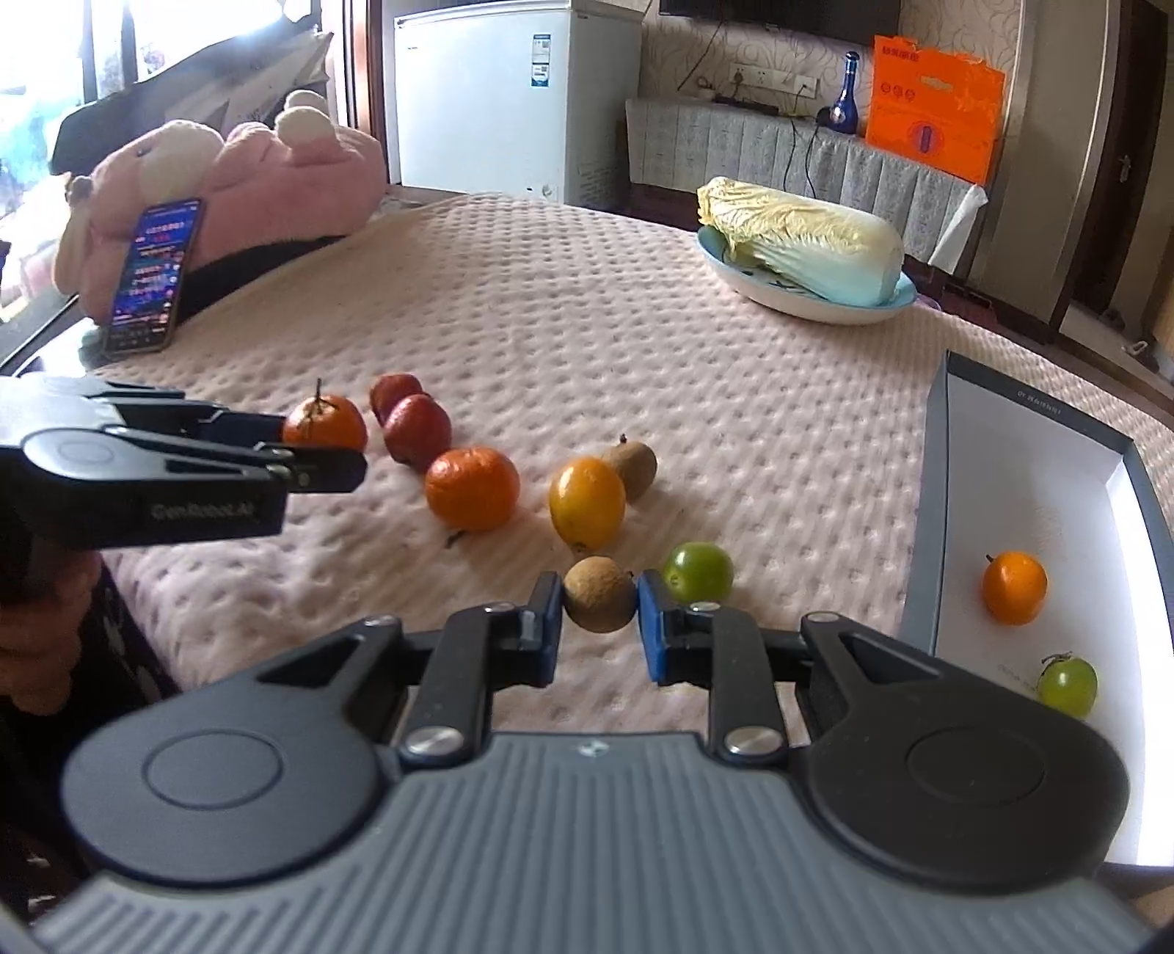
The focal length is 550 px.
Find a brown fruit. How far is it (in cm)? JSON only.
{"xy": [600, 593], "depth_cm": 13.5}
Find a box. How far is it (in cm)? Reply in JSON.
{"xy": [1028, 470], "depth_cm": 27.0}
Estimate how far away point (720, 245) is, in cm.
47.4
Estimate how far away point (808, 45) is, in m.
1.501
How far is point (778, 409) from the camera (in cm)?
31.3
